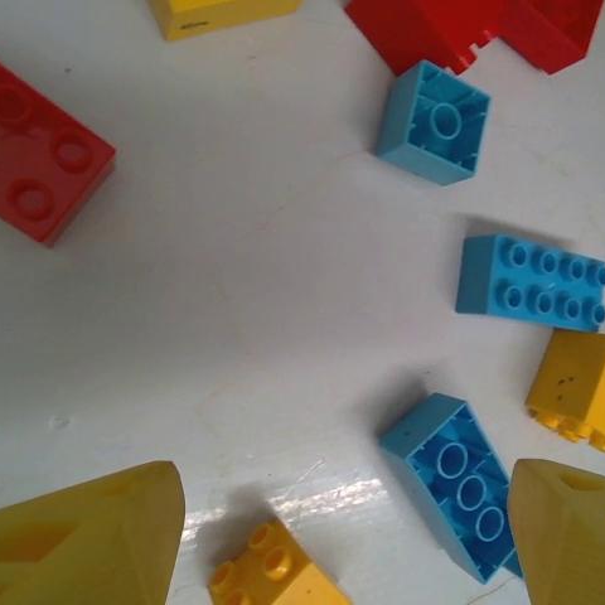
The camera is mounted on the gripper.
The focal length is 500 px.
Question: Starting above the blue oblong brick at column 456, row 479, does the gripper need to move right in the image to reach the small yellow brick at column 267, row 567?
(a) no
(b) yes
Answer: a

Question: Scanning the image like a line of English text, which would you come to first, the small yellow brick at column 267, row 567 or the blue oblong brick at column 456, row 479?
(a) the small yellow brick
(b) the blue oblong brick
Answer: a

